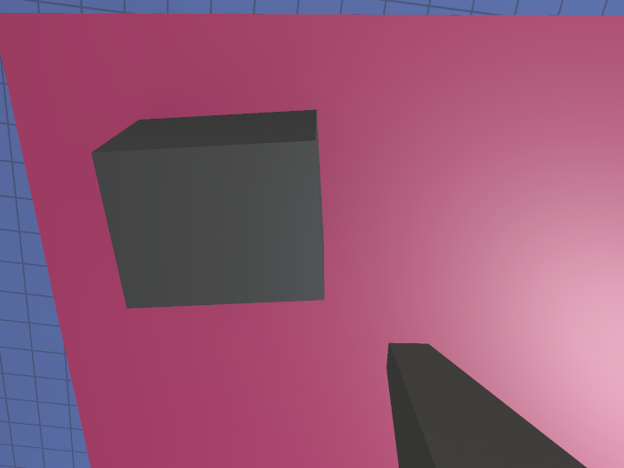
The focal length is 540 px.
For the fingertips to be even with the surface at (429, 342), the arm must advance 108 millimeters.
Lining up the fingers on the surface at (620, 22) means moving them 127 millimeters to the right and 48 millimeters up.
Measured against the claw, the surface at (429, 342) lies right.
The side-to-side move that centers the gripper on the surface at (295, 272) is 24 millimeters to the right.
